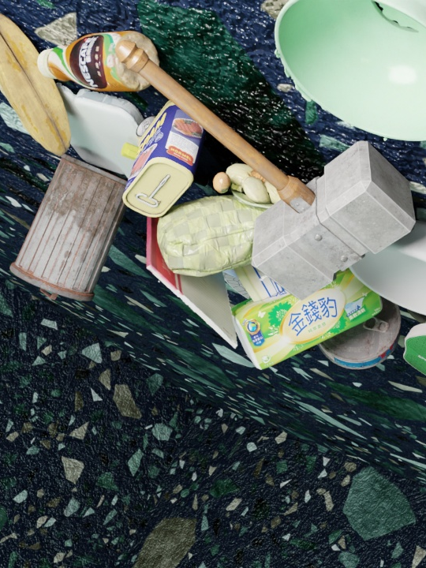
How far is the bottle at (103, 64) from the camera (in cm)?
78.2
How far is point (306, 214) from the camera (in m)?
0.663
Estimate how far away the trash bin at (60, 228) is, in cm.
111.4
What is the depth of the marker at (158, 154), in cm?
96.6
